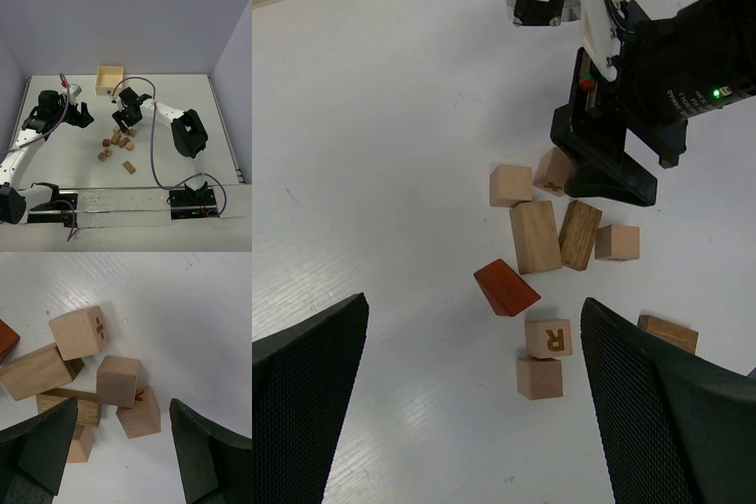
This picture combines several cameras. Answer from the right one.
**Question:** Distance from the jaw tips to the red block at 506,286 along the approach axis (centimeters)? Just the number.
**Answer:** 11.7

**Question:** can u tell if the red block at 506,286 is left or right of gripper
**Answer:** right

